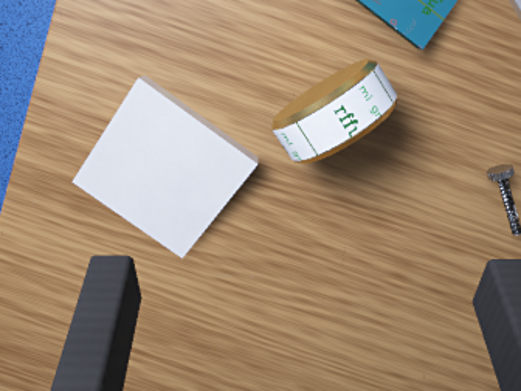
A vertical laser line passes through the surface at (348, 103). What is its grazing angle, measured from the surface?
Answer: 76 degrees
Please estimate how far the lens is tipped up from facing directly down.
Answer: 17 degrees
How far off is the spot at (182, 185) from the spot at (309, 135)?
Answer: 128 millimeters
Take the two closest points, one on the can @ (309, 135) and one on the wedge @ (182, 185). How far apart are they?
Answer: 29 millimeters
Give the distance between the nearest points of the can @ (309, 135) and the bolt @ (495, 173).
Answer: 101 millimeters
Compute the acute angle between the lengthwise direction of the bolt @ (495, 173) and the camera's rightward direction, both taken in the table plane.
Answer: 70 degrees
